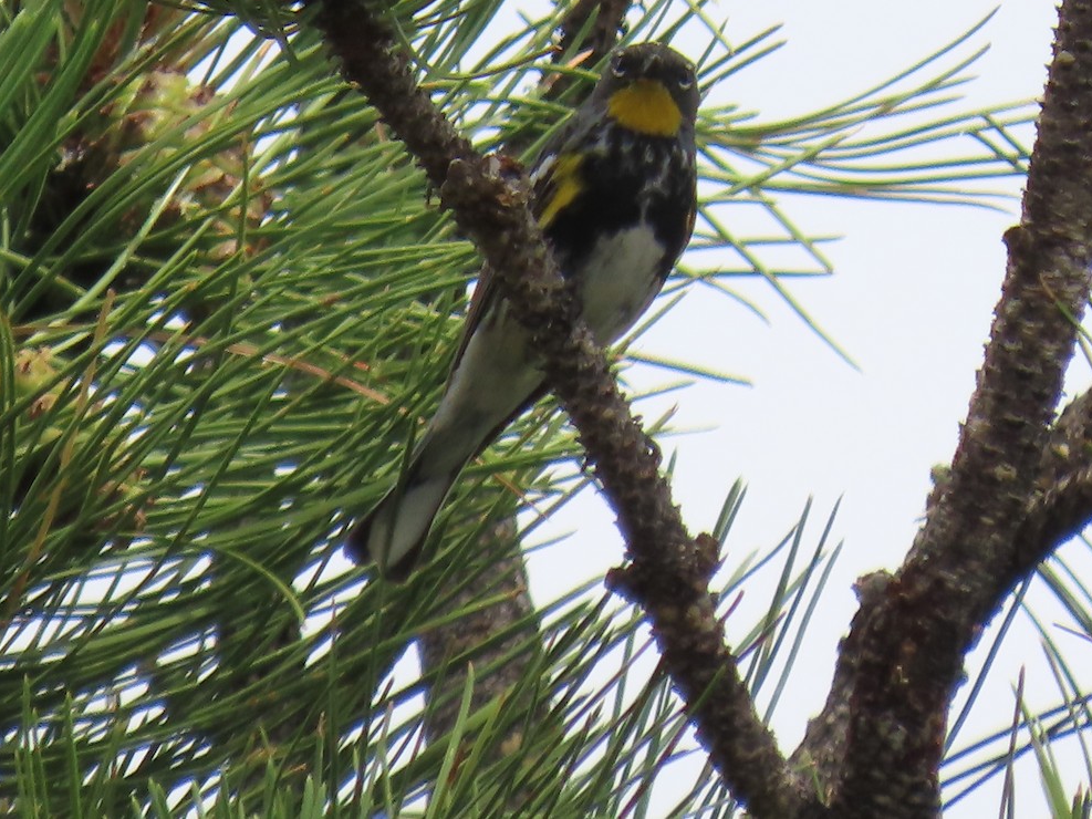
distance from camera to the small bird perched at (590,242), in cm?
roughly 53.9 cm
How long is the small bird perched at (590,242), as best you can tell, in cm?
roughly 12.5 cm
